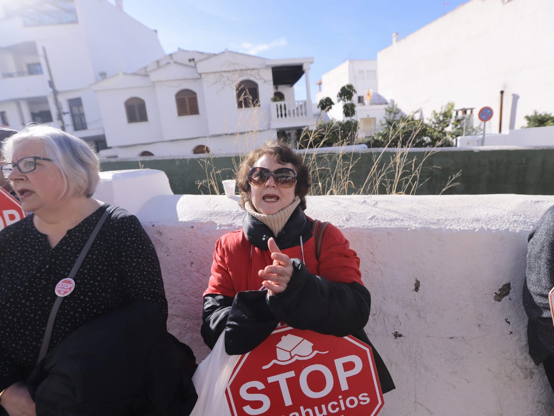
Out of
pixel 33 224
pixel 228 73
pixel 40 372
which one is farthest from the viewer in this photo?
pixel 228 73

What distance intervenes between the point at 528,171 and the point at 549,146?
0.59 meters

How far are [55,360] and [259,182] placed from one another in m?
1.05

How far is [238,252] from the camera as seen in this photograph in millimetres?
1407

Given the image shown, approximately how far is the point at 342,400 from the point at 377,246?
0.73 m

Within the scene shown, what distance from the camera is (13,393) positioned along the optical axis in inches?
48.8

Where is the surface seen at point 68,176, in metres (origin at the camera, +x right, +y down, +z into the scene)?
(-0.96, -0.15, 1.40)

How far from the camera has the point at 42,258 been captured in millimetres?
1333

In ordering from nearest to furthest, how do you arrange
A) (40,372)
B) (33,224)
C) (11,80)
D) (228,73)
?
(40,372) → (33,224) → (228,73) → (11,80)

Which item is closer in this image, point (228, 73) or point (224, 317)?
point (224, 317)

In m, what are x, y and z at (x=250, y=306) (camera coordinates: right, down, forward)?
(-0.10, 0.38, 1.20)

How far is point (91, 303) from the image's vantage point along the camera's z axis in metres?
1.29

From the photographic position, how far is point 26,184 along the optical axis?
1.35 m

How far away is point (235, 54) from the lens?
552 inches

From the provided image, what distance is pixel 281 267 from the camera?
1078mm

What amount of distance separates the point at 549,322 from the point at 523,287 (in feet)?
0.63

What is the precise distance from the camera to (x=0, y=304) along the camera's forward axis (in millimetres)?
1295

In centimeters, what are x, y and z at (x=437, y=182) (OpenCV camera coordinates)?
(301, -49, 573)

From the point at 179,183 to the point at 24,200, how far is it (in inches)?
209

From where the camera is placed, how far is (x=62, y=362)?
1.09 meters

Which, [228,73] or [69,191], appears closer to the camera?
[69,191]

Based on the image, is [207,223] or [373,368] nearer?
[373,368]

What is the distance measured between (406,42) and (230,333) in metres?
26.4
